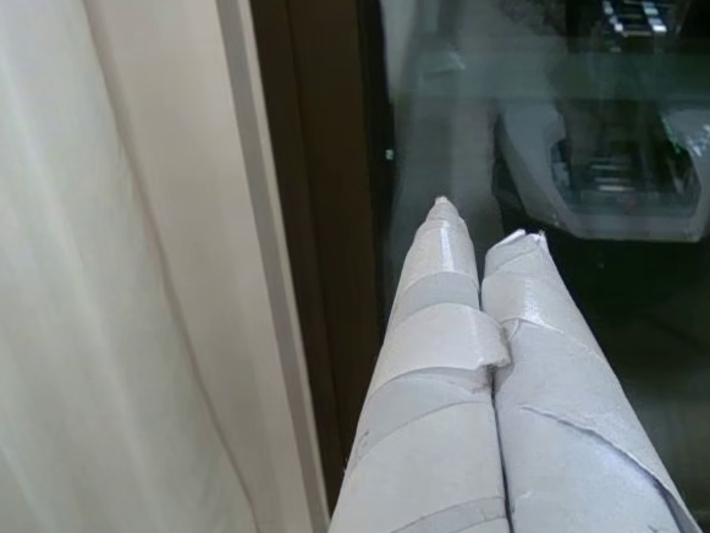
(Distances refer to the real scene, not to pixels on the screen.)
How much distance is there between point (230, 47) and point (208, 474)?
1.670ft

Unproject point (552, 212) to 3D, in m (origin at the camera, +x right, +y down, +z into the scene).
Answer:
(0.229, -0.062, 0.900)

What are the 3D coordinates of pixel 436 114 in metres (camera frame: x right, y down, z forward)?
(0.089, -0.159, 0.844)

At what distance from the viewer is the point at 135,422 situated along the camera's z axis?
0.864m

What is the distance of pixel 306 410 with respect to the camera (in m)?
1.050

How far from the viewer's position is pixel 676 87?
0.791m

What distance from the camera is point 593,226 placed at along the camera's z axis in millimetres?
906

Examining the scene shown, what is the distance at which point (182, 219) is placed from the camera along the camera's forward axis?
2.697ft

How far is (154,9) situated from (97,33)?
0.056 metres

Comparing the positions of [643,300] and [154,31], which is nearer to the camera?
[154,31]

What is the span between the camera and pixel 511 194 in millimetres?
893

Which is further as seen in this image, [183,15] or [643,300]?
[643,300]

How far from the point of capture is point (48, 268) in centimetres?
73.7

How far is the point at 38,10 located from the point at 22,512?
542 mm

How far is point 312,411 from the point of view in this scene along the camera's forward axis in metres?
1.076

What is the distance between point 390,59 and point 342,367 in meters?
0.420

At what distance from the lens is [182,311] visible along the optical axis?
0.898 metres

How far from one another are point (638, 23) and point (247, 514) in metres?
0.750

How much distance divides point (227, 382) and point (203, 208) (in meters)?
0.249

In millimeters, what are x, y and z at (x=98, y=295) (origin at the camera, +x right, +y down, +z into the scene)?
(-236, 28, 756)

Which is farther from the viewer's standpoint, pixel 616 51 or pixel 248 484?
pixel 248 484
